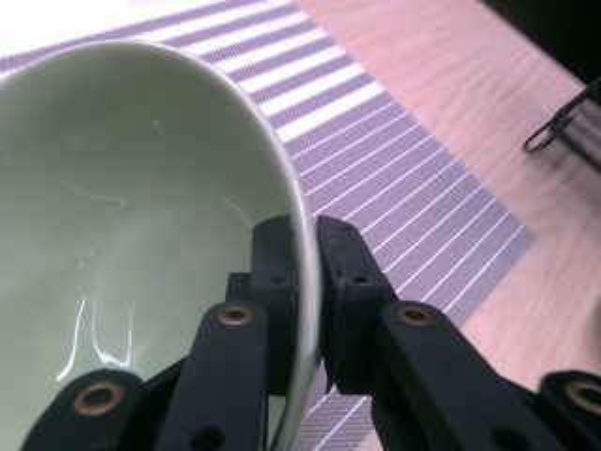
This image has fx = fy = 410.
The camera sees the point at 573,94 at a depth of 41.0 cm.
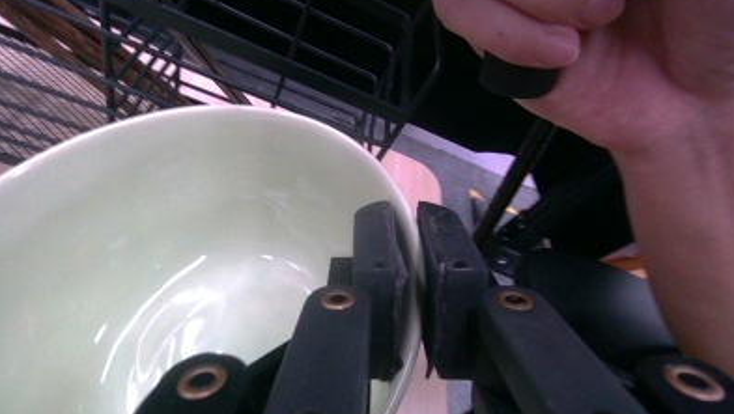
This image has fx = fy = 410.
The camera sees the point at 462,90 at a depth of 126.9 cm.
